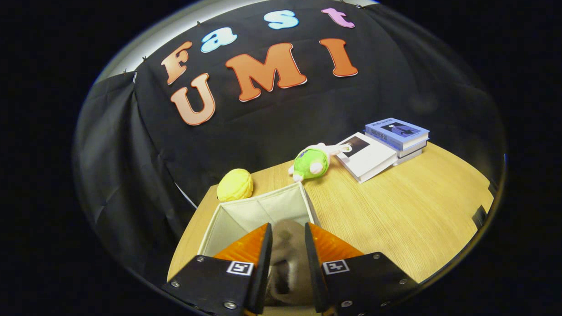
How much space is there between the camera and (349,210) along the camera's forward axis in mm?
337

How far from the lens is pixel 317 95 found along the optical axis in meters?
0.682

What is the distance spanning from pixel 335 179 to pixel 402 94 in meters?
0.799

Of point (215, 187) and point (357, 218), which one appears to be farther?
point (215, 187)

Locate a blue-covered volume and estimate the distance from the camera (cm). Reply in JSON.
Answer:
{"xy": [396, 132], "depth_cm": 41.5}

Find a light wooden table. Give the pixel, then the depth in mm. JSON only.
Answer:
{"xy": [403, 215], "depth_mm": 236}

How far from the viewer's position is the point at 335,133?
77.0 centimetres

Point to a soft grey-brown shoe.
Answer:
(289, 261)

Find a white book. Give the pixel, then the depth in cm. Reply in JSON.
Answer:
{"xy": [368, 159], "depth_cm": 43.7}

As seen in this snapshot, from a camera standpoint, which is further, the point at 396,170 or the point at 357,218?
the point at 396,170

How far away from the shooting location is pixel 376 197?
335mm

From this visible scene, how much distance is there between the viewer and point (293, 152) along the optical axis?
81.9cm

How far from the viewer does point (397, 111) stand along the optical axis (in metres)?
0.675

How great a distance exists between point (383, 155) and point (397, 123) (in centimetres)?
23.9

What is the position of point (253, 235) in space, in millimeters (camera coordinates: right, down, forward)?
(-26, 81, 118)

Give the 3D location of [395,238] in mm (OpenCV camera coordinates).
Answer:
(239, 194, 195)

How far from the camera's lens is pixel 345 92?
2.188 feet

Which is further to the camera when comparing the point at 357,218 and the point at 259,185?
the point at 259,185

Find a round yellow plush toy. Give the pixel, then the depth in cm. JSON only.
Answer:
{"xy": [235, 185], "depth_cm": 57.2}

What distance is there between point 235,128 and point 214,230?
0.636 metres

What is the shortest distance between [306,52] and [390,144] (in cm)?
64.1

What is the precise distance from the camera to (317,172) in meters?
0.461
